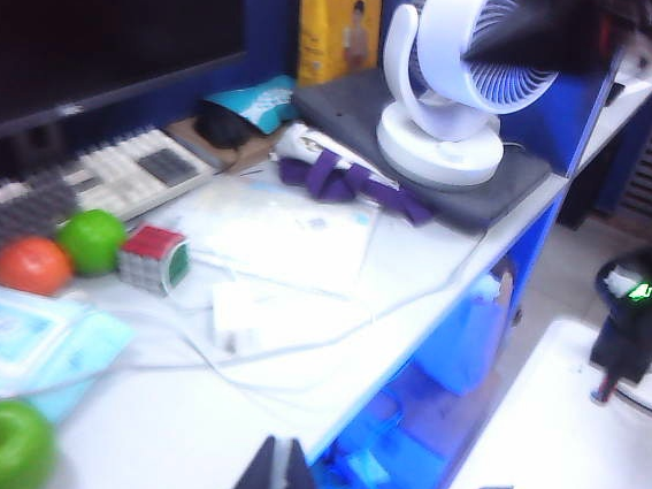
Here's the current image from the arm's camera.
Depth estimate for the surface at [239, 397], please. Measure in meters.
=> 0.55
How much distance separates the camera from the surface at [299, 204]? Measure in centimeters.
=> 81
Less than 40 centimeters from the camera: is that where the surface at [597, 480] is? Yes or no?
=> No
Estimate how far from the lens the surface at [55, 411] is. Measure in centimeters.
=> 49
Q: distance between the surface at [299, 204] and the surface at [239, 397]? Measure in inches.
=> 14
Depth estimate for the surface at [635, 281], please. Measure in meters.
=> 0.54
